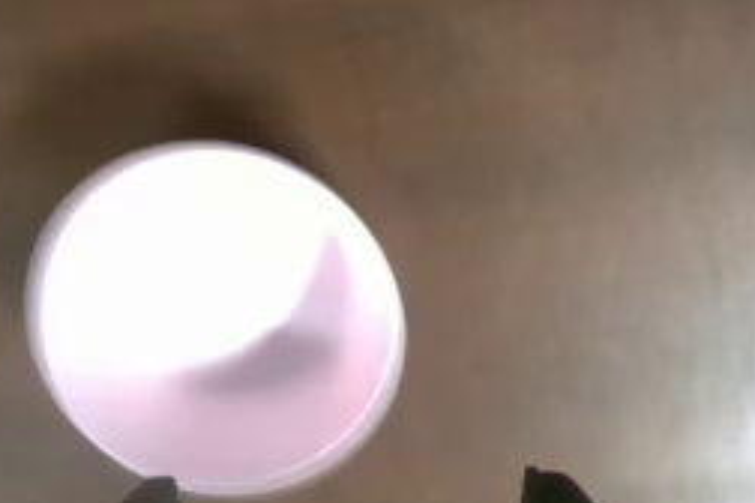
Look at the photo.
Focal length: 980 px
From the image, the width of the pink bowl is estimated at 5.3 inches.
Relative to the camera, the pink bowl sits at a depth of 14.5 inches.
